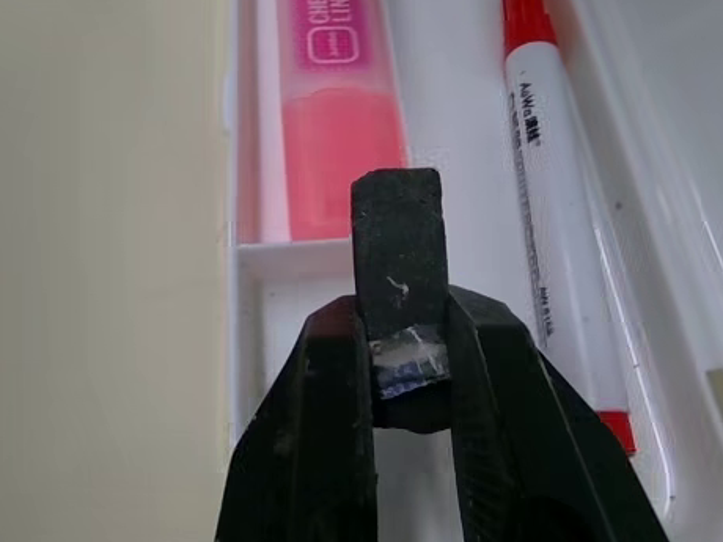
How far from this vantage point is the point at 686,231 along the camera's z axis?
0.136 metres

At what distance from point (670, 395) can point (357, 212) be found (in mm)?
82

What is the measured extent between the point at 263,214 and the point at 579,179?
0.242 ft

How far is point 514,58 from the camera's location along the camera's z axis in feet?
0.507

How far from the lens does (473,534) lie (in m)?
0.076

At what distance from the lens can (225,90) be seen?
0.158 metres

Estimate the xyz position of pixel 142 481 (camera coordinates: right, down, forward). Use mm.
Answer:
(-43, 42, 120)

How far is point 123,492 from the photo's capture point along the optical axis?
0.119 meters

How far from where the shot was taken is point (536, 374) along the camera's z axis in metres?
0.074

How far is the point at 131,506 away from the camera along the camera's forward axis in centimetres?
11.8

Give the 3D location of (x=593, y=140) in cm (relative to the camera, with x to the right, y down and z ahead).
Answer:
(5.8, -3.3, 15.4)

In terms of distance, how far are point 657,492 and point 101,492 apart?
109 millimetres

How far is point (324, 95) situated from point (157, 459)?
87 mm

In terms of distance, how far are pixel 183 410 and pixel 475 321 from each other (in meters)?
0.071

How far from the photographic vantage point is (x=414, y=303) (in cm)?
9.0

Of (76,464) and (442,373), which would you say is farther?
(76,464)

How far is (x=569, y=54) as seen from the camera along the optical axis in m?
0.165

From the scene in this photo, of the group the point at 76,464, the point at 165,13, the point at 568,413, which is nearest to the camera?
the point at 568,413

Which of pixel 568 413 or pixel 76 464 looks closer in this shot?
pixel 568 413

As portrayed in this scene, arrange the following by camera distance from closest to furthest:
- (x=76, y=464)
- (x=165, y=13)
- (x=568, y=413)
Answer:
1. (x=568, y=413)
2. (x=76, y=464)
3. (x=165, y=13)

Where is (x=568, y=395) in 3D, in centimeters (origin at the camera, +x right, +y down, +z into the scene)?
(2.4, 1.4, 7.2)

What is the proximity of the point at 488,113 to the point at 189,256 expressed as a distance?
0.083 m

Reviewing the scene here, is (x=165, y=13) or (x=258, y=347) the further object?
(x=165, y=13)
